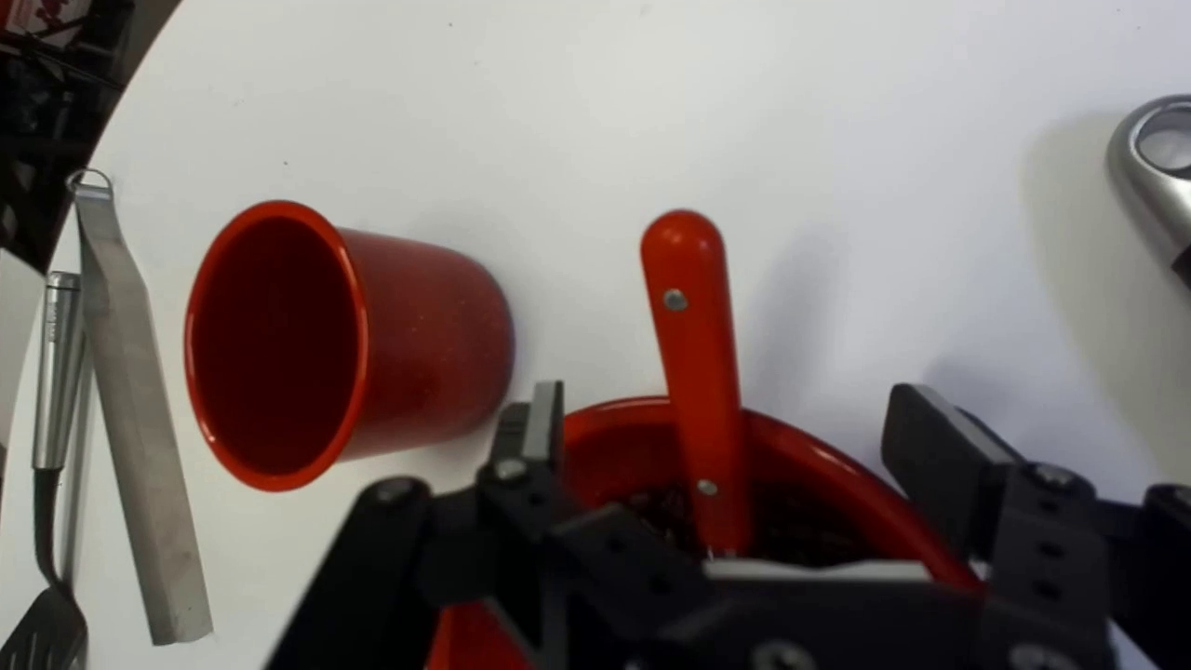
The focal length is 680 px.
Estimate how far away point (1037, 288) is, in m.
0.182
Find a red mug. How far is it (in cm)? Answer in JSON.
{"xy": [386, 314], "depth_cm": 20.9}
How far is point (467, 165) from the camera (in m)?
0.280
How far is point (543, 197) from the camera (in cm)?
26.1
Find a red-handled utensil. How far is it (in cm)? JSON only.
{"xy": [684, 261], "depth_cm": 13.6}
